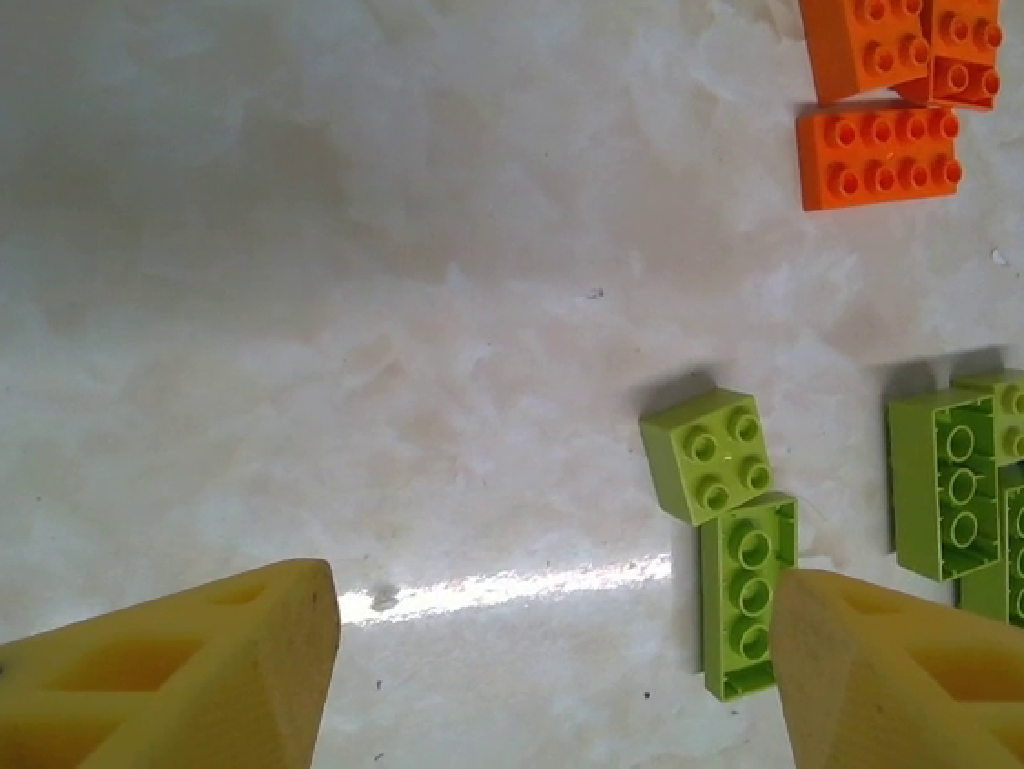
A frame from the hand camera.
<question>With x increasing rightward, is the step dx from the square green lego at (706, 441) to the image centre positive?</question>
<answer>no</answer>
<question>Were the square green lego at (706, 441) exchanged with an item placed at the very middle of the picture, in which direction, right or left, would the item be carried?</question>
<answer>right</answer>
